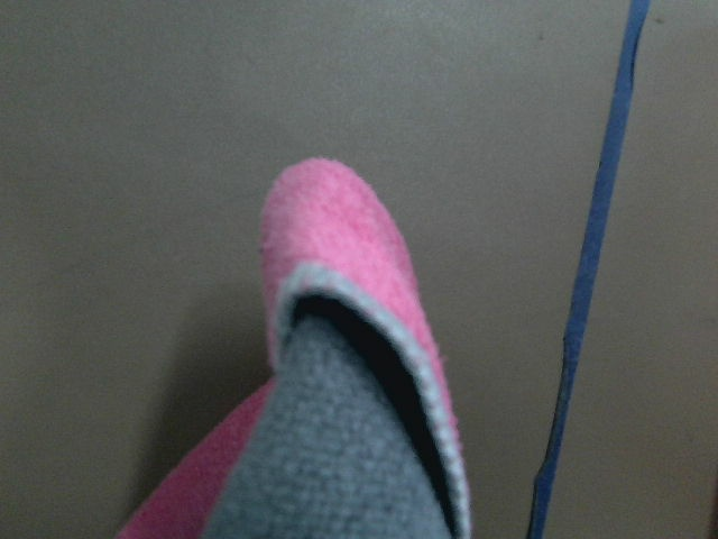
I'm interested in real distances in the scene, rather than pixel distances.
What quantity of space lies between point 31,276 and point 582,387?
241mm

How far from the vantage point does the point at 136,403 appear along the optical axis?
0.673 feet

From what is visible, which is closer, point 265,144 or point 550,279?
point 265,144

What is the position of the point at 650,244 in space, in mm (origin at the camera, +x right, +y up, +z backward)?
(141, 12, -253)

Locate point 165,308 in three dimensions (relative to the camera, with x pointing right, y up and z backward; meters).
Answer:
(-0.078, -0.016, -0.208)

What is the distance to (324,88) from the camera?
8.79 inches

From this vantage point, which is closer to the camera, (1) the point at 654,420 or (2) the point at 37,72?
(2) the point at 37,72

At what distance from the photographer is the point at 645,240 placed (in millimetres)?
253

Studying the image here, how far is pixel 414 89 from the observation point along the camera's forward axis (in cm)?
23.1

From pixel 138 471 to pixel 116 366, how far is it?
0.042 metres

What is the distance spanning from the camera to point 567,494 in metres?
0.240

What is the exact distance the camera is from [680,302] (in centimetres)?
25.6

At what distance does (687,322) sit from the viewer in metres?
0.256

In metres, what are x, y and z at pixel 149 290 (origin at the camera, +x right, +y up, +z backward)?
(-0.084, -0.009, -0.207)

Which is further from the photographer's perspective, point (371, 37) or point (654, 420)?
point (654, 420)

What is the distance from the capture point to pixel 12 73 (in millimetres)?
200

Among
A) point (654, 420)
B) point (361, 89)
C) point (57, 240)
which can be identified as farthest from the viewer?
point (654, 420)

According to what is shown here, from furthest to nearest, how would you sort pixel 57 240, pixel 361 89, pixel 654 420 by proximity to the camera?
pixel 654 420 → pixel 361 89 → pixel 57 240

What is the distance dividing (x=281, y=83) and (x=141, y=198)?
0.074m

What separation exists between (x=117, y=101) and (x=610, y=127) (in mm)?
223

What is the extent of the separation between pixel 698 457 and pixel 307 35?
0.273 m

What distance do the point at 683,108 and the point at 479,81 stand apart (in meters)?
0.110

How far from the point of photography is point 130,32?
20.9 cm
